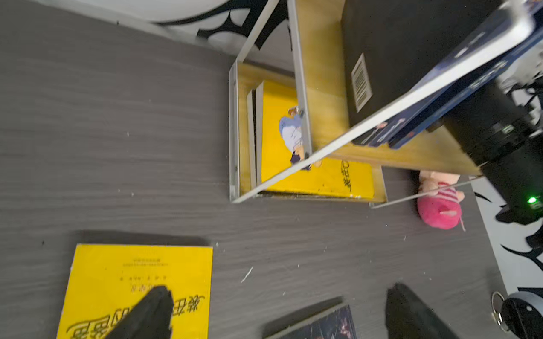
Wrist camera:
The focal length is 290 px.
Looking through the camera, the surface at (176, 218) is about 37 centimetres away.
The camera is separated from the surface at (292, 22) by 27 centimetres.
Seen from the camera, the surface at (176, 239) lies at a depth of 37 centimetres.
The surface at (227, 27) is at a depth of 48 centimetres.
